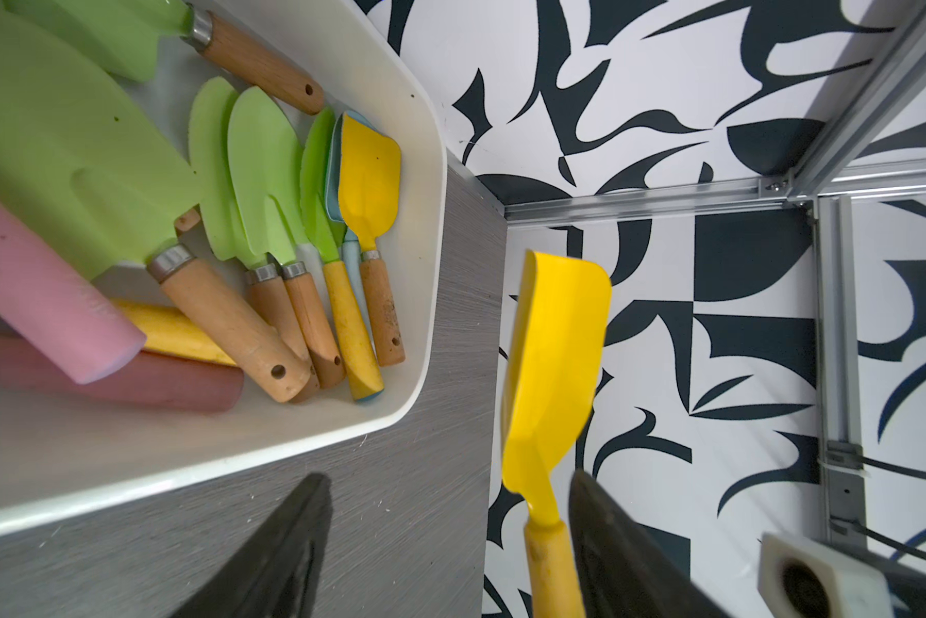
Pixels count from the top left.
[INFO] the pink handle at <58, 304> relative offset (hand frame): left 5.4 inches, up 1.2 inches, forward 1.8 inches
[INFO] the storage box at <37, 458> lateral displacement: left 5.4 inches
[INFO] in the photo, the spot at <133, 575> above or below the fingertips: below
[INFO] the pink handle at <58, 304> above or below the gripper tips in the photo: above
